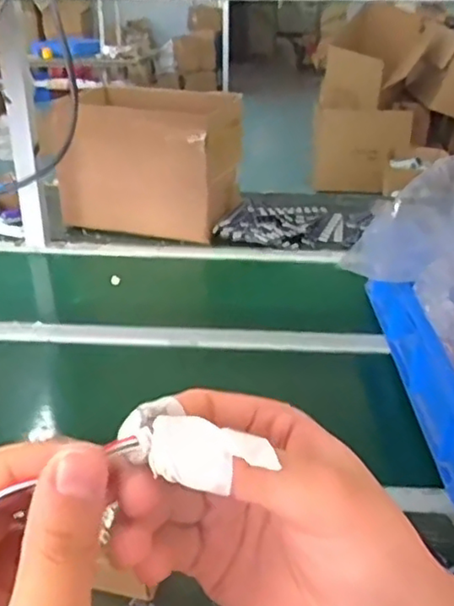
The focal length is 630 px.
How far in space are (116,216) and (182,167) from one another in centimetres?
19.0

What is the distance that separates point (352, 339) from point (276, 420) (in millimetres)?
806

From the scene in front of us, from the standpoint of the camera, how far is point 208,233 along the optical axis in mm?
1370

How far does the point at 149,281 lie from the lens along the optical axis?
4.473 feet

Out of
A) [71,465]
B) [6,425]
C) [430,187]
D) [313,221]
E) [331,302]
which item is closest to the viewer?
[71,465]

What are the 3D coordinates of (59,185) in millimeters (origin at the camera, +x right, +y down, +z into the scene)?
(-369, -258, 1396)

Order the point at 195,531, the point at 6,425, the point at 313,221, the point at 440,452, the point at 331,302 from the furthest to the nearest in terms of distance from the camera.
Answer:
the point at 313,221 → the point at 331,302 → the point at 6,425 → the point at 440,452 → the point at 195,531

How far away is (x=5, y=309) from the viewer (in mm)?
1415

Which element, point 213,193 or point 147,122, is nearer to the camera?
point 147,122

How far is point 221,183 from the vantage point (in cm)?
155.0

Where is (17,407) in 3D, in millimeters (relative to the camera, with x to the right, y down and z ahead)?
(-361, 180, 1084)

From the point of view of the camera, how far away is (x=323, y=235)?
1470 mm

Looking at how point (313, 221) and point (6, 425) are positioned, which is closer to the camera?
point (6, 425)

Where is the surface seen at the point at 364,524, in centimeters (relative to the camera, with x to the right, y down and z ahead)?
(4.2, 6.7, 19.0)

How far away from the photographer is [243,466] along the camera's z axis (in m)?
0.182

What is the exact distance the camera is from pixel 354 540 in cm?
18.6

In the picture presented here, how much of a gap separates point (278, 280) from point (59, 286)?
1.540ft

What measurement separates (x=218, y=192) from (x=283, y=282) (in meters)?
0.364

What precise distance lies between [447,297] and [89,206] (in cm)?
84.2

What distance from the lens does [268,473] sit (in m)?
0.183

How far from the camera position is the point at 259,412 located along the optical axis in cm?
22.6

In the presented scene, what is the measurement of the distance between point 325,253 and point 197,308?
0.299 meters

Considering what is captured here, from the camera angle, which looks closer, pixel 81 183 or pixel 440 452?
pixel 440 452
